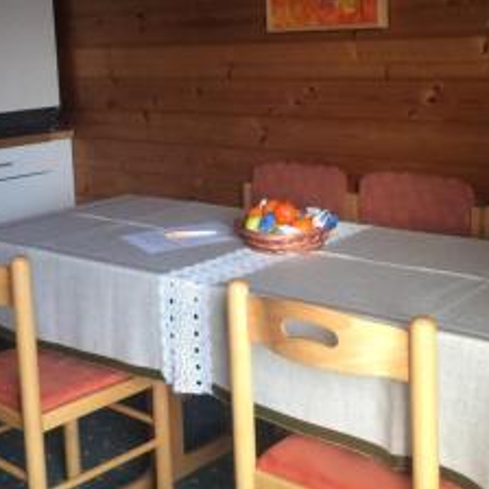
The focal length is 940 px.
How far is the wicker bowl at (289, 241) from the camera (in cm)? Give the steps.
Opposite edges: (239, 236), (328, 235)
Actual span ≈ 22.0 cm
Span in pixels = √((328 − 239)² + (236 − 235)²) = 89 px
Depth = focal length × actual span / span in pixels = 940 × 22.0 / 89 = 232.4 cm
